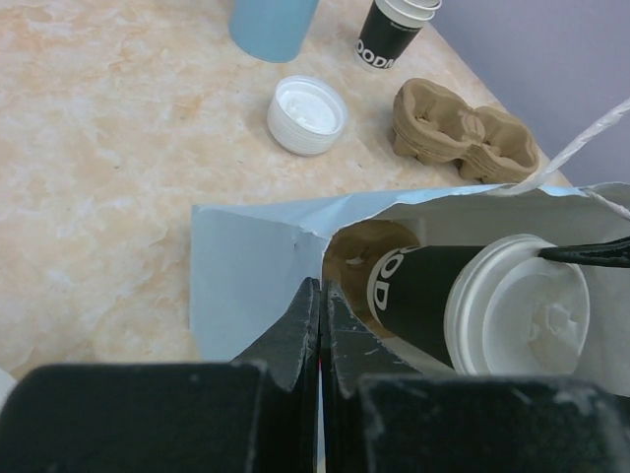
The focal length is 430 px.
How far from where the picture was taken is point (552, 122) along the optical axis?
2.539 ft

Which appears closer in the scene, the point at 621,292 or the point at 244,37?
the point at 621,292

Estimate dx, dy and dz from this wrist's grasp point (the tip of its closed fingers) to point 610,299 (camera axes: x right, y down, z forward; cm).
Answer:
(16.4, 1.6, 8.5)

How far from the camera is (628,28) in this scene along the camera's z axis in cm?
63.8

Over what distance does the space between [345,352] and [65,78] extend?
50.1 cm

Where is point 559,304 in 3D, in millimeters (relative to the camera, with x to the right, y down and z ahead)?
(124, 34, 213)

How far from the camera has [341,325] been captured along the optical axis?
0.100 m

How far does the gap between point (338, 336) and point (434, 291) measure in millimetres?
144

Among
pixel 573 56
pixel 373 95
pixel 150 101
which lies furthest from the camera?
pixel 573 56

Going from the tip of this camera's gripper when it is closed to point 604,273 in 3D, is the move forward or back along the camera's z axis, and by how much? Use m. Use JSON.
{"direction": "forward", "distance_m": 0.085}

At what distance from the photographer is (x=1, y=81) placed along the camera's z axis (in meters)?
0.428

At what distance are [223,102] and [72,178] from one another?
198 mm

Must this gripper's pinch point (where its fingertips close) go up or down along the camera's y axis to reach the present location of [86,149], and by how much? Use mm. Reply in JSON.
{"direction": "up", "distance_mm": 107}

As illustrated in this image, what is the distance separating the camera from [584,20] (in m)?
0.677

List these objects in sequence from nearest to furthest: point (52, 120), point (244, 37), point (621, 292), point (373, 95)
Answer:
point (621, 292)
point (52, 120)
point (244, 37)
point (373, 95)

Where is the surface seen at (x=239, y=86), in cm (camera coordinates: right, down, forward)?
(-9.6, -19.2, 54.4)

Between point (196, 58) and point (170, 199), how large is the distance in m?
0.217

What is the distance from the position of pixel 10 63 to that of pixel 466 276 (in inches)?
19.60

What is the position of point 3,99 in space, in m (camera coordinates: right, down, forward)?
(-0.307, -0.135, 0.419)

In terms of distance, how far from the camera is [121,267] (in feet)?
1.258

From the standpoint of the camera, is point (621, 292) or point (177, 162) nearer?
point (621, 292)

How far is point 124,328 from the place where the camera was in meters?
0.360

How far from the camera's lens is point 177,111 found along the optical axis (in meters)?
0.490

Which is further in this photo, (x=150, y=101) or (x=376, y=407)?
(x=150, y=101)

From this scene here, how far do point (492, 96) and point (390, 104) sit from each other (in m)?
0.249

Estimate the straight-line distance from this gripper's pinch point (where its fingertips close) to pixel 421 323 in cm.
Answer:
10.5

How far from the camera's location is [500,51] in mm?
798
